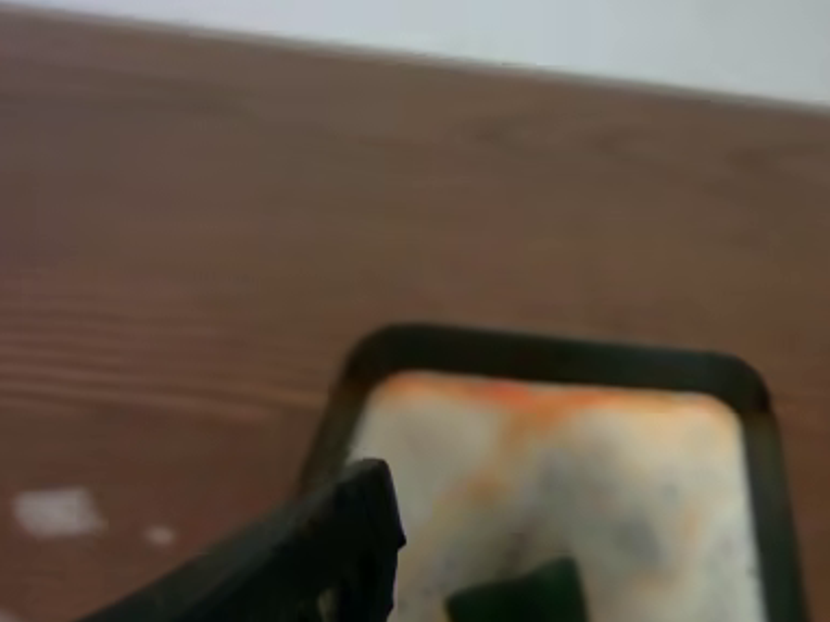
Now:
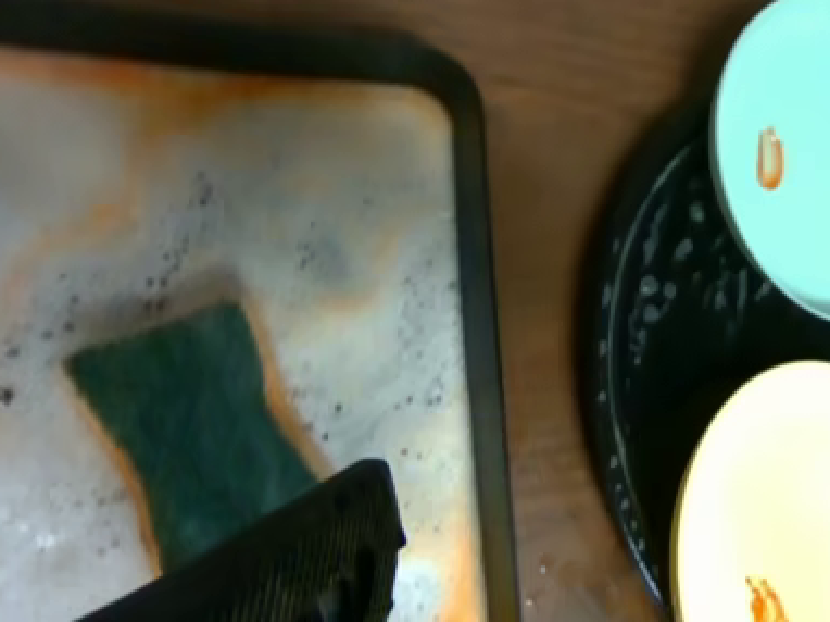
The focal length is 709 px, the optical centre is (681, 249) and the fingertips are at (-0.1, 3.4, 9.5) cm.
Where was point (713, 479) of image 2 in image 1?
out of view
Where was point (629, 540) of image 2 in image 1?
out of view
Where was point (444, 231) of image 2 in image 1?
[741, 519]
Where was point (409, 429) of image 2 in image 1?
out of view
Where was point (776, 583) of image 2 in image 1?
out of view
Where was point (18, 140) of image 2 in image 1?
[433, 438]
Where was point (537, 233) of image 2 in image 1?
[827, 533]
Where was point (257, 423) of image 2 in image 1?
out of view
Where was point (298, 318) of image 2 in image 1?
[617, 590]
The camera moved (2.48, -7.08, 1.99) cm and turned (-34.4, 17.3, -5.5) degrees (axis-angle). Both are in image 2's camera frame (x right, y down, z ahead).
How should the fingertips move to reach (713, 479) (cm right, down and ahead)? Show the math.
Match in image 1: out of view, so can't triangulate
Estimated depth ≈ 30.9 cm
Right of the camera = (x − centre x) × depth / focal length = (713 − 681) × 30.9 / 709 = 1.4 cm
Down from the camera = (y − centre y) × depth / focal length = (479 − 249) × 30.9 / 709 = 10.0 cm
From the fingertips = (right, down, depth) − fingertips = (1.4, 10.0, 30.9) − (-0.1, 3.4, 9.5) = (1.5, 6.6, 21.4) cm
Between the fingers? no
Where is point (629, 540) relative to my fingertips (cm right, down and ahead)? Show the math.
Match in image 1: out of view, so can't triangulate
Estimated depth ≈ 29.0 cm
Right of the camera = (x − centre x) × depth / focal length = (629 − 681) × 29.0 / 709 = -2.1 cm
Down from the camera = (y − centre y) × depth / focal length = (540 − 249) × 29.0 / 709 = 11.9 cm
From the fingertips = (right, down, depth) − fingertips = (-2.1, 11.9, 29.0) − (-0.1, 3.4, 9.5) = (-2.0, 8.5, 19.5) cm
Between the fingers? no
